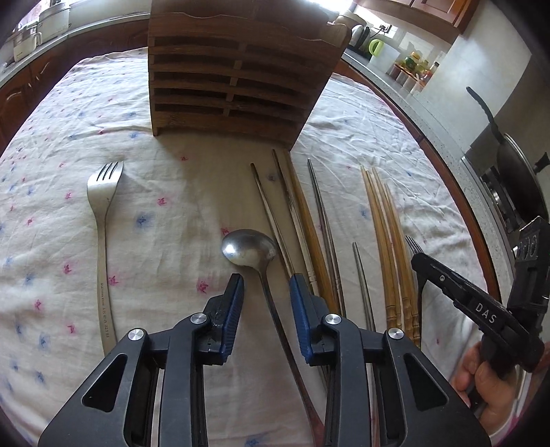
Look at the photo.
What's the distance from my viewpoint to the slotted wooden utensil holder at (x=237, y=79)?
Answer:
13.5 cm
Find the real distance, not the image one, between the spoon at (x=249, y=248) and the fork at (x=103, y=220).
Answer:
10.3 cm
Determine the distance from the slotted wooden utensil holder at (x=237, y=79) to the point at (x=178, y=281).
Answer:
15.0 cm
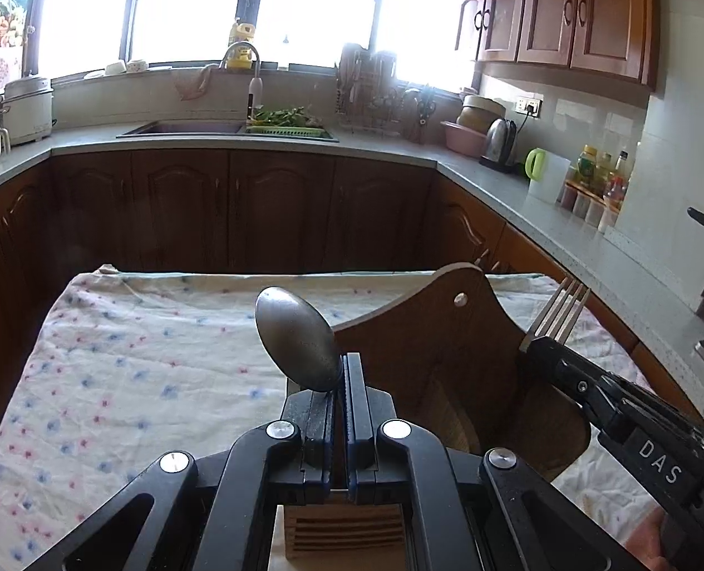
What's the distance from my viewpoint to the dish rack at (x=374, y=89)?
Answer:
128.0 cm
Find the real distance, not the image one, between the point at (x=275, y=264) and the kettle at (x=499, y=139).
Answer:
101.2 cm
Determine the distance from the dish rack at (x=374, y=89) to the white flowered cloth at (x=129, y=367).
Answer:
139.1 cm
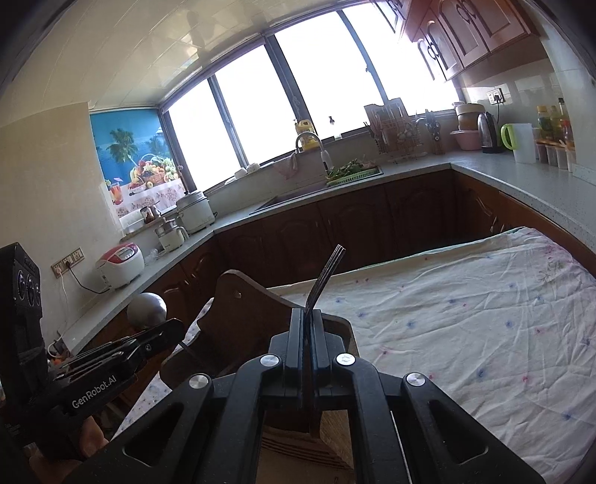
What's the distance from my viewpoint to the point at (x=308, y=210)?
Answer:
117.2 cm
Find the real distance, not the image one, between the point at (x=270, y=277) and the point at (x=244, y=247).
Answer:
24.8 cm
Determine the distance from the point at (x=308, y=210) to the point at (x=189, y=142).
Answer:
167.4 cm
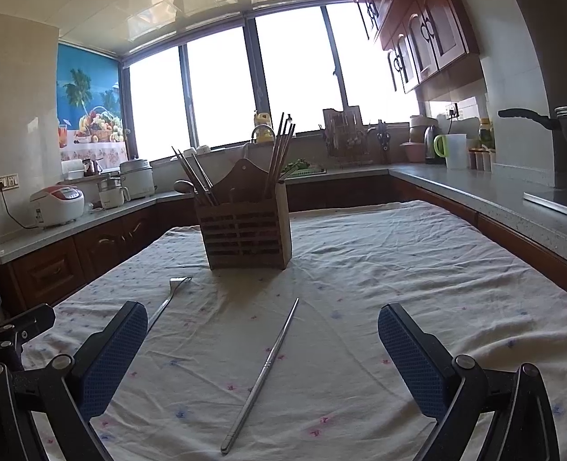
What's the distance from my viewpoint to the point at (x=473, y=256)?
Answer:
36.0 cm
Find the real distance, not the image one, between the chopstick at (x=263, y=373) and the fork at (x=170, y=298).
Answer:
22.1 cm
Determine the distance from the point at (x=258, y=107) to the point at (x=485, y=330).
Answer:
221.2 cm
